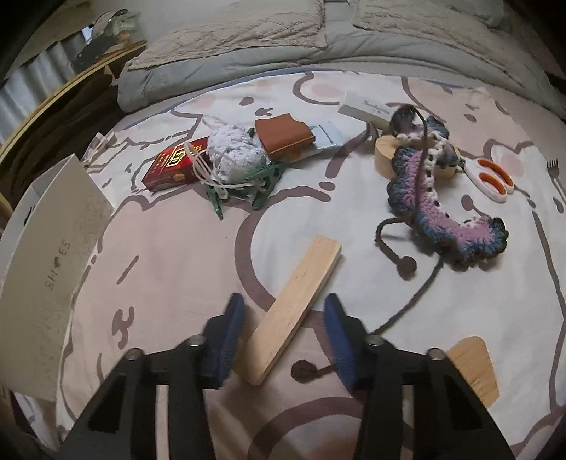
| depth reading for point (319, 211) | 159 mm |
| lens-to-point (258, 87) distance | 293 mm |
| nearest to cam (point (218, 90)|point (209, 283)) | Point (209, 283) |
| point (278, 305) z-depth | 121 mm |
